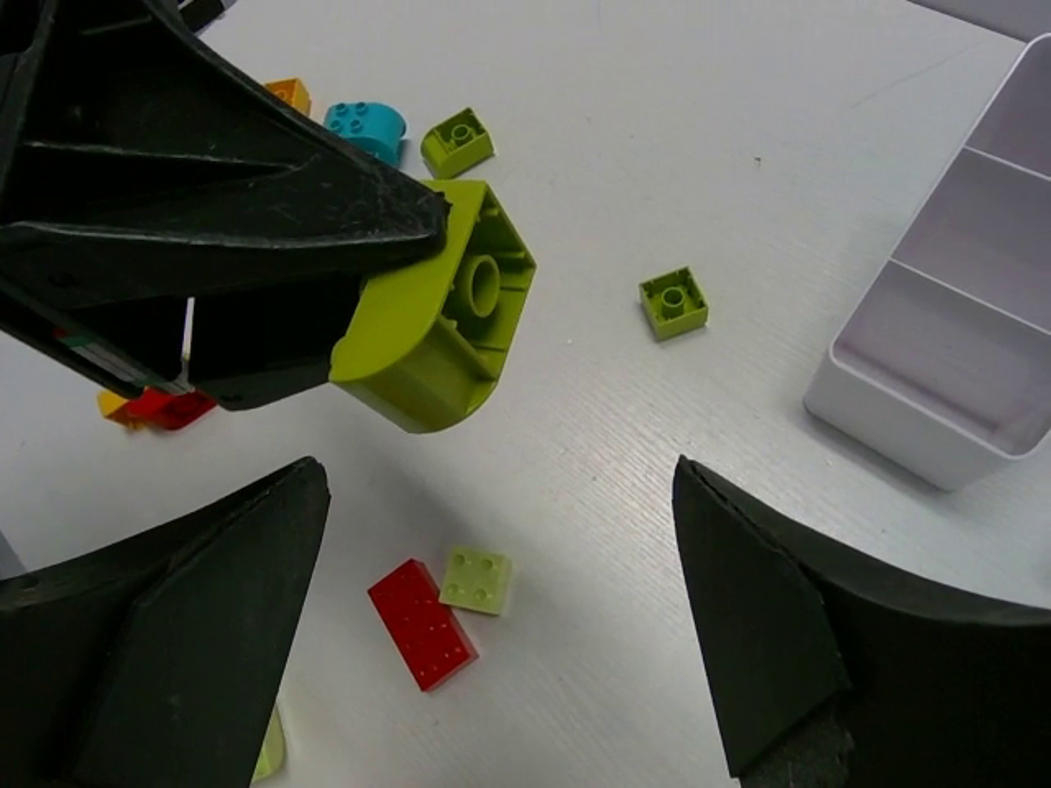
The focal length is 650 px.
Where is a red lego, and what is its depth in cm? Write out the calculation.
Location: (429, 636)
Edge pixels: (391, 575), (451, 675)
Apparent size = √((451 − 391)² + (675 − 575)²) = 117 px
True size ≈ 6.3 cm
Depth = focal length × true size / apparent size = 650 × 6.3 / 117 = 35.0 cm
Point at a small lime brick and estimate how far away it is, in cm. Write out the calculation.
Location: (477, 575)
Edge pixels: (446, 573), (505, 587)
Apparent size = √((505 − 446)² + (587 − 573)²) = 61 px
True size ≈ 3.4 cm
Depth = focal length × true size / apparent size = 650 × 3.4 / 61 = 36.2 cm
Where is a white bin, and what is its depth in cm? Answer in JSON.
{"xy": [936, 370], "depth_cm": 33.4}
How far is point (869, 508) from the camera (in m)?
0.340
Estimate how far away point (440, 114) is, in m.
0.501
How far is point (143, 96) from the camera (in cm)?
14.0
